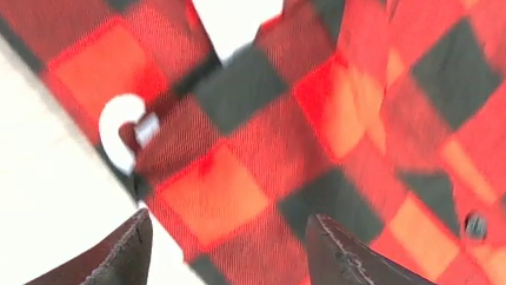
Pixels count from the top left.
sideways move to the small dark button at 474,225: right by 11.6 cm
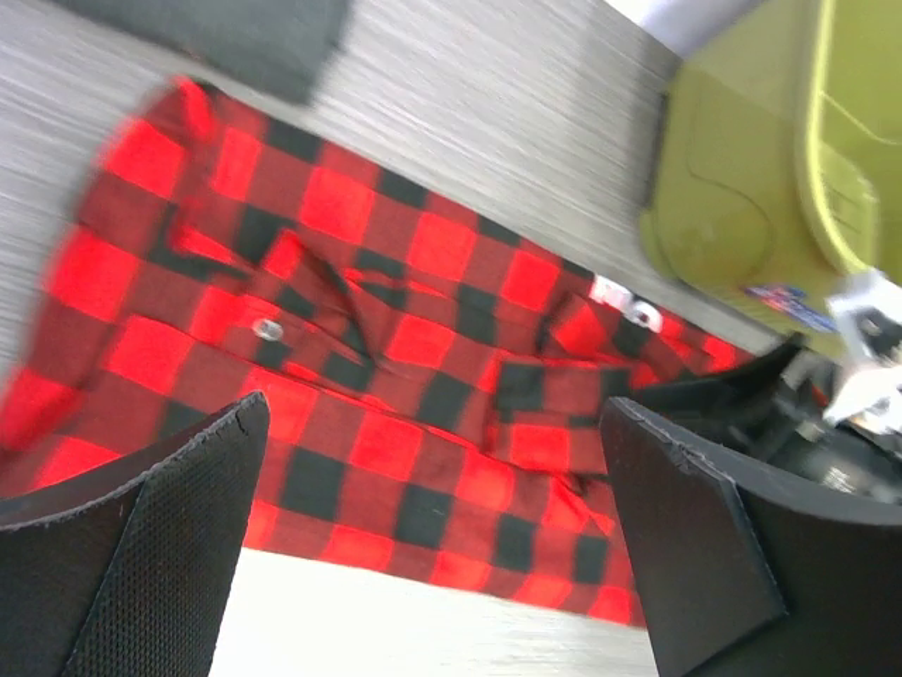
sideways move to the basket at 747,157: right by 21.9 cm
